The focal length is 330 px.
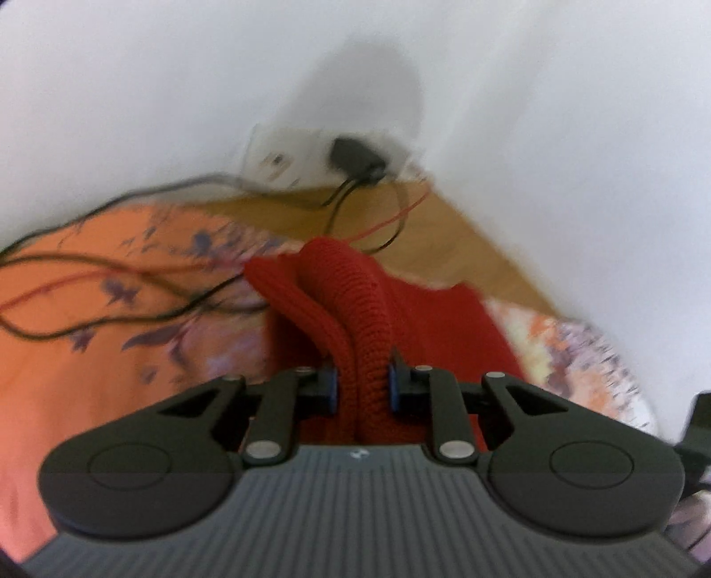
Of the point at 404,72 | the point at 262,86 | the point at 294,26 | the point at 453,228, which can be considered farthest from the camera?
the point at 453,228

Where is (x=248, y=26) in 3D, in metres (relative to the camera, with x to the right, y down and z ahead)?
(-0.099, -0.220, 0.219)

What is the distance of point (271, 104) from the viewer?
0.309 metres

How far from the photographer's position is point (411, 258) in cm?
44.3

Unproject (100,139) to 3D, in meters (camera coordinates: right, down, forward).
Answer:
(-0.223, -0.116, 0.200)

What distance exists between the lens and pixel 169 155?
0.884ft

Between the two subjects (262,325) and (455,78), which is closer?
(262,325)

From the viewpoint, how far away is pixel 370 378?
4.43 inches

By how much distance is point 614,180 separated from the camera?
0.419 m

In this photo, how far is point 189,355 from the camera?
216 millimetres

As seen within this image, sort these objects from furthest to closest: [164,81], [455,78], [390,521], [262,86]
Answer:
[455,78]
[262,86]
[164,81]
[390,521]

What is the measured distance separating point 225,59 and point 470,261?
1.467 feet

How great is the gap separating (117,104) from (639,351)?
32.23 inches

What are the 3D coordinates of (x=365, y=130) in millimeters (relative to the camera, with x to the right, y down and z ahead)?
(8, -205, 439)

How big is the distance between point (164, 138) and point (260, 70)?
113 millimetres

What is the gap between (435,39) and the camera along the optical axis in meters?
0.367

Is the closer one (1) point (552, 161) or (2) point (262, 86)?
(2) point (262, 86)

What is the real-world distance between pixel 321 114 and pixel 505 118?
0.366 metres

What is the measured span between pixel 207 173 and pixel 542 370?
0.488 meters

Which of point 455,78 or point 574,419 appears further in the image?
point 455,78

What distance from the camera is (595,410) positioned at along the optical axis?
376 millimetres

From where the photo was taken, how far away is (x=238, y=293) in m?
0.272

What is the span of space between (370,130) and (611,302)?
51.3cm
